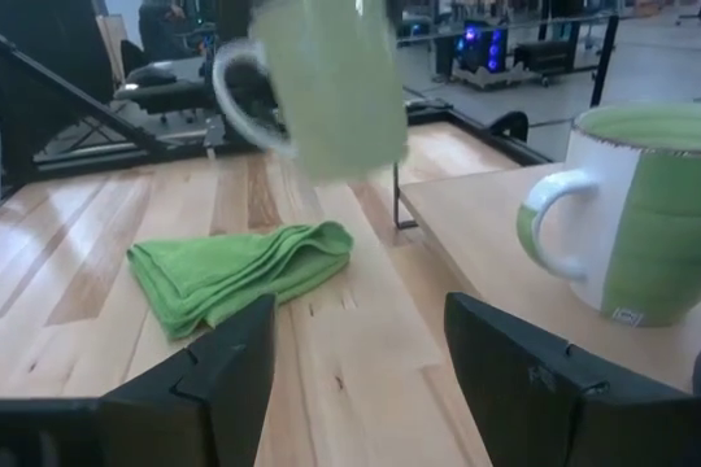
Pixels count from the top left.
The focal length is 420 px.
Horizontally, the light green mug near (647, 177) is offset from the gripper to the right.
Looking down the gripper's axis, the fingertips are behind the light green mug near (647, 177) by 0.085 meters.
